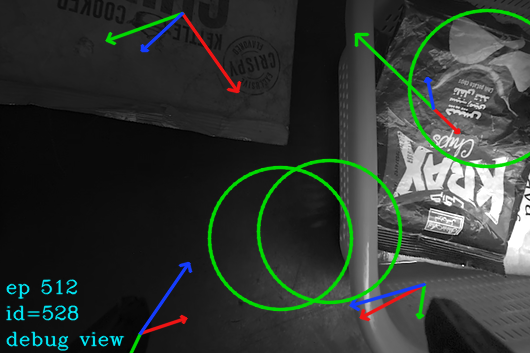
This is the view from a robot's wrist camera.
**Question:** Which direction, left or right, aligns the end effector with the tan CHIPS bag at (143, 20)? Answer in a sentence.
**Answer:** For the tan CHIPS bag at (143, 20), it's left.

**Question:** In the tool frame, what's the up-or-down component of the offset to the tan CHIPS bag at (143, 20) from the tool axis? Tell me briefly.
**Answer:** 7.0 cm up in the wrist view.

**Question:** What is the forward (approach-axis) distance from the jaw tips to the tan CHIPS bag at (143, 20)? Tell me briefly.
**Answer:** Around 16.2 cm forward.

